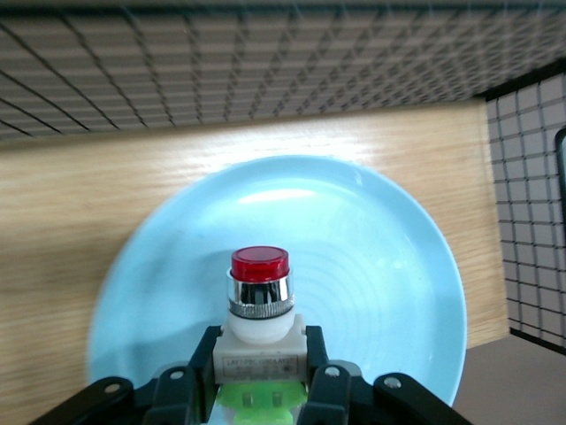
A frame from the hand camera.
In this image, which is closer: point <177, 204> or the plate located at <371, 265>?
point <177, 204>
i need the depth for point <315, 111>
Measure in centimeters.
22 centimeters
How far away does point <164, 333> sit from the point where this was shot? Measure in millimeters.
188 millimeters
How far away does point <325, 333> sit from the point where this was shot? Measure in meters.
0.22 meters
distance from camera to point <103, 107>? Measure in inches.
6 inches
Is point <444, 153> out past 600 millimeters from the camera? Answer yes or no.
no
